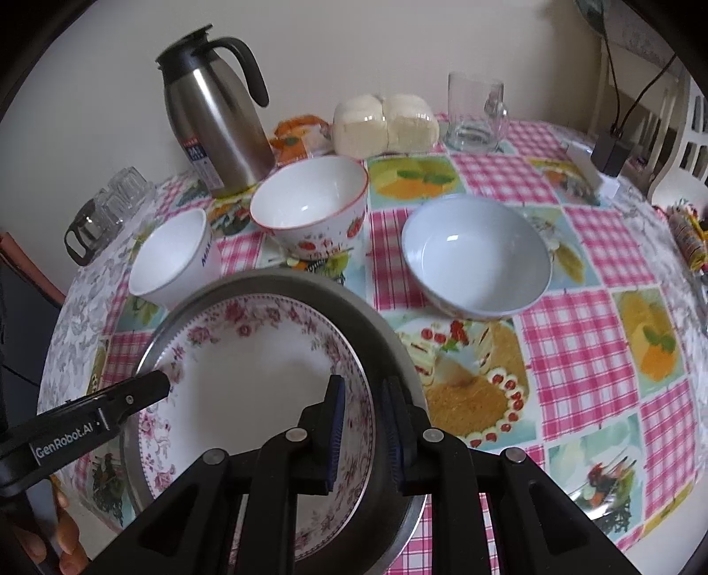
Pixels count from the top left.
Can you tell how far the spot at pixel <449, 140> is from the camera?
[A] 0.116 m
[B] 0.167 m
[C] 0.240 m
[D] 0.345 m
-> [D] 0.345 m
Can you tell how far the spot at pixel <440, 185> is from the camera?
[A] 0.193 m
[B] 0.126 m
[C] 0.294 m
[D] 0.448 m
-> [C] 0.294 m
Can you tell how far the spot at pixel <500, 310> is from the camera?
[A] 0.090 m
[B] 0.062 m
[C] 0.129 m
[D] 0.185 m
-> [D] 0.185 m
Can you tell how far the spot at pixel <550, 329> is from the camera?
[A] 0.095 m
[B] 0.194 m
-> [B] 0.194 m
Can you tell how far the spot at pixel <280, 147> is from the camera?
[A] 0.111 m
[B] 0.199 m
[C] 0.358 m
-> [C] 0.358 m
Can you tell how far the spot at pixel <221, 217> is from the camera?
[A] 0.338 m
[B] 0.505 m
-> [A] 0.338 m
